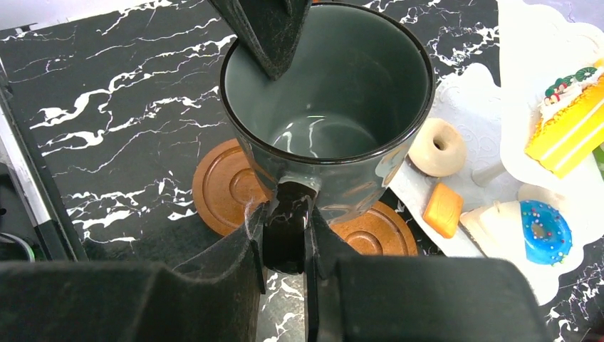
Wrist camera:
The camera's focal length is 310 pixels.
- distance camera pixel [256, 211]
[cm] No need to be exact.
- Roughly 13 centimetres.
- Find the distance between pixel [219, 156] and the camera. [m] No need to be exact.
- Maybe 0.31 metres.
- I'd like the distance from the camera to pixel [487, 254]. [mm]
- Approximately 311 millimetres.
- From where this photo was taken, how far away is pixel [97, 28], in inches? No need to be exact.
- About 14 inches.
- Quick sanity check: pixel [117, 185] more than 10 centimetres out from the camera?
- Yes.
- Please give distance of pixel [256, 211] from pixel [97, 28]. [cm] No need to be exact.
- Roughly 37 centimetres.
